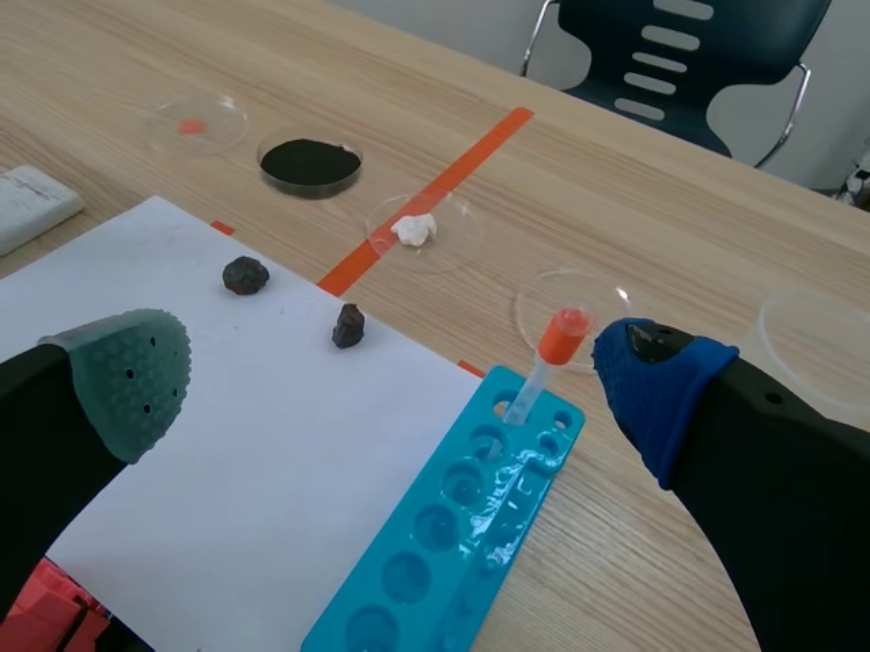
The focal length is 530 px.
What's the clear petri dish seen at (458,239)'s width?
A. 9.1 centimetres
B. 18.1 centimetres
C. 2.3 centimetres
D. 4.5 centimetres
A

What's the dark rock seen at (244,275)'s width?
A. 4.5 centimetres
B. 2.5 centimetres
B

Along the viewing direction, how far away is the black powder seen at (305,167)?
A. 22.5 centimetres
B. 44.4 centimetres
B

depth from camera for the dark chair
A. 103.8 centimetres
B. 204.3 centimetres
A

